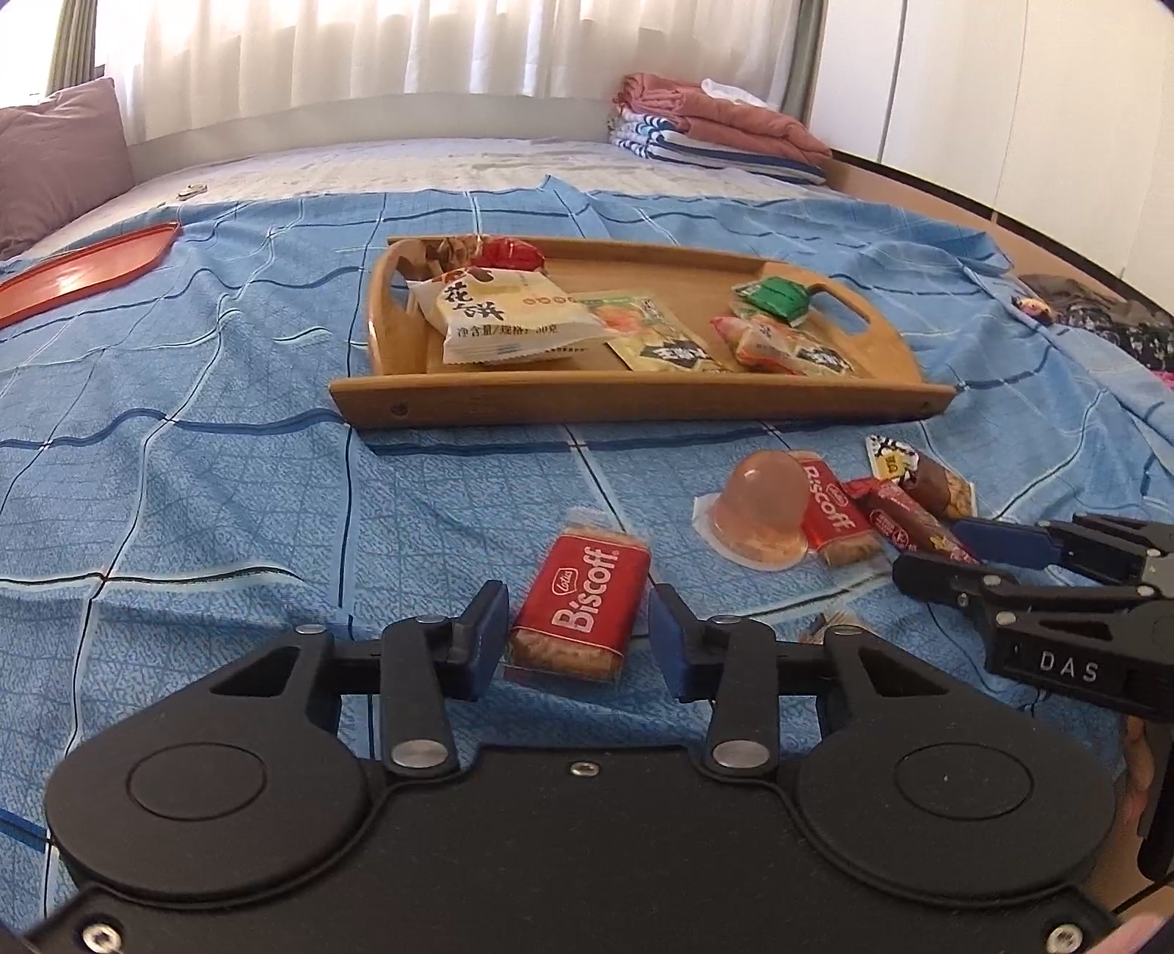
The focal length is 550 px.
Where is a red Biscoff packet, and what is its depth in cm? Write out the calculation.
Position in the image: (572, 627)
Endpoints: (531, 589), (634, 618)
Size in the image = sqrt((634 - 531)^2 + (618 - 589)^2) = 107 px
Real size ≈ 3.1 cm
Depth = focal length * real size / size in the image = 550 * 3.1 / 107 = 15.9 cm
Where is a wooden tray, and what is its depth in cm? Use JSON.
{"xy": [409, 389], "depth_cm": 23.1}
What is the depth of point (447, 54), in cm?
120.5
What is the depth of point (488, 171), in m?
0.91
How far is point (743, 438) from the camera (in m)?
0.27
